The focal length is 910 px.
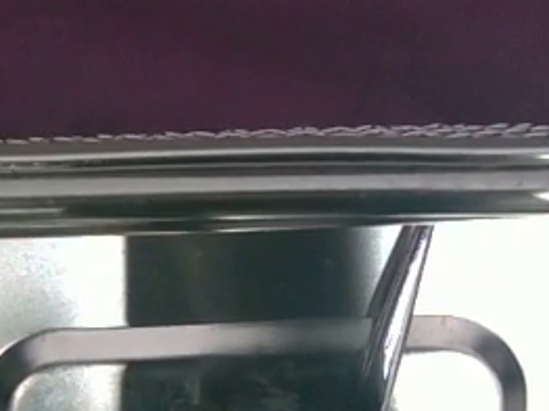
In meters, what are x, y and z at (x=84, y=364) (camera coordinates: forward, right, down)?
(0.152, -0.032, 0.027)

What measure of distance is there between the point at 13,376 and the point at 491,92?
0.304ft

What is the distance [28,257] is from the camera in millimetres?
149

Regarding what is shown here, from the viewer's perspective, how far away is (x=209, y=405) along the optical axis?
0.153 meters

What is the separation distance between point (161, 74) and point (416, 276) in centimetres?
5.3

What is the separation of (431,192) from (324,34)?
69 mm

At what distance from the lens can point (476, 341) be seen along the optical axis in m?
0.153

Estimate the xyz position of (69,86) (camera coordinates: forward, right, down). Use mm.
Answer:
(149, -33, -19)

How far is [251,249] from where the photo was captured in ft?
0.488

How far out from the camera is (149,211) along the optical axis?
0.084 m

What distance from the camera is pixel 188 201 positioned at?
3.28 inches

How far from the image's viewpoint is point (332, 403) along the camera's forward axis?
0.502 ft

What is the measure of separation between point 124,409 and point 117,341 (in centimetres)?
1.3

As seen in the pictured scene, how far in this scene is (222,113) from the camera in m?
0.150

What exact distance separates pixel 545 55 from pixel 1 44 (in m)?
0.087

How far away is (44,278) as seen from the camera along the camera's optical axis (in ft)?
0.491

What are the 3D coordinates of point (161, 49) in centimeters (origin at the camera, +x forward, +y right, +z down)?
(14.8, -1.8, -2.4)

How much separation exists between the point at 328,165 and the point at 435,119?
0.232ft
